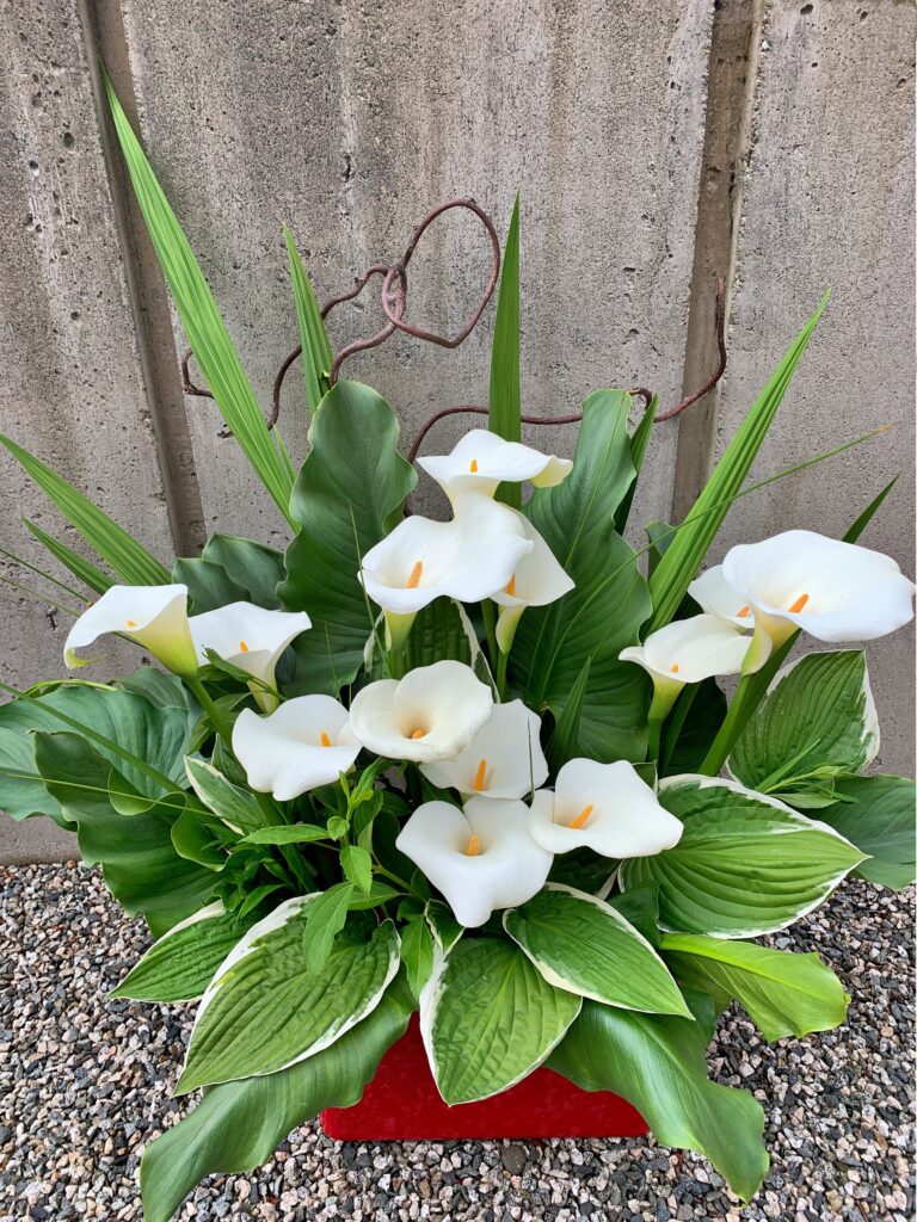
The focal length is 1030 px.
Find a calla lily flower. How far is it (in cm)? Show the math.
Pixel: (445, 557)
Edge pixels: (363, 587), (522, 529)
Size in pixels = √((522 - 363)² + (587 - 529)²) = 169 px
Actual size ≈ 11.1 cm
Depth = focal length × actual size / size in pixels = 1030 × 11.1 / 169 = 67.7 cm
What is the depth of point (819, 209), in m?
0.942
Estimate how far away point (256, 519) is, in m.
1.052
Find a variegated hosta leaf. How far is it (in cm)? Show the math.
Pixel: (739, 862)
Edge pixels: (626, 862), (856, 864)
Size in pixels = √((856 - 626)² + (864 - 862)²) = 230 px
Actual size ≈ 16.3 cm
Depth = focal length × actual size / size in pixels = 1030 × 16.3 / 230 = 73.0 cm
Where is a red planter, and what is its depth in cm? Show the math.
Pixel: (491, 1117)
Edge pixels: (321, 1112), (642, 1117)
Size in pixels = √((642 - 321)² + (1117 - 1112)²) = 321 px
Actual size ≈ 25.2 cm
Depth = focal length × actual size / size in pixels = 1030 × 25.2 / 321 = 80.9 cm
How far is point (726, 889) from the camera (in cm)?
73.4
